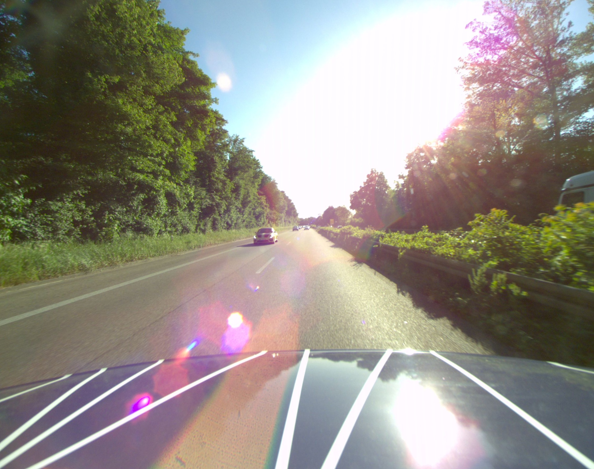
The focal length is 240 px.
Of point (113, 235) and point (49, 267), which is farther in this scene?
point (113, 235)

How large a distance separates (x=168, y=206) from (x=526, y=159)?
33516mm

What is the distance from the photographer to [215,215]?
32066 mm

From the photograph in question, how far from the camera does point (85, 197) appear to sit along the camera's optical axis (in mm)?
15425

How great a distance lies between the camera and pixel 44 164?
38.2ft

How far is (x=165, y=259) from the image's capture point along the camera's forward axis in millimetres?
14234

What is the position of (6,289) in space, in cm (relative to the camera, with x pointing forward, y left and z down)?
(731, 818, 155)

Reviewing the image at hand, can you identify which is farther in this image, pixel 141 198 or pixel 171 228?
pixel 171 228

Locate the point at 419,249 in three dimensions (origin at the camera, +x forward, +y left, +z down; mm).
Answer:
(6264, -3236, 393)

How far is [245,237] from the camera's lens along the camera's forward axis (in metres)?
32.9

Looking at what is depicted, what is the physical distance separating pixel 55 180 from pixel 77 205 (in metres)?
1.39

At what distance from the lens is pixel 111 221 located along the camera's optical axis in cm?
1528

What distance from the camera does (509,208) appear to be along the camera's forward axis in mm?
22101

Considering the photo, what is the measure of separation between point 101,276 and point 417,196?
42.7m

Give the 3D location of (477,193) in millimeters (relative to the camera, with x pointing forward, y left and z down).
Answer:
(24737, -19125, -4292)

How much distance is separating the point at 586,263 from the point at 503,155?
26.8 m

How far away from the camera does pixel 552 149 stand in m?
20.1

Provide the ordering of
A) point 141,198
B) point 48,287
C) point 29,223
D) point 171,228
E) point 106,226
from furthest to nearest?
point 171,228 > point 141,198 > point 106,226 > point 29,223 > point 48,287

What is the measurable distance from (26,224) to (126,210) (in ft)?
20.3

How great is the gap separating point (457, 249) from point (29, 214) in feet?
52.2

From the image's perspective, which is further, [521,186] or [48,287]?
[521,186]

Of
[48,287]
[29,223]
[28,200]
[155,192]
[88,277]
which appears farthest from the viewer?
[155,192]

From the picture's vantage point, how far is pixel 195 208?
26773mm
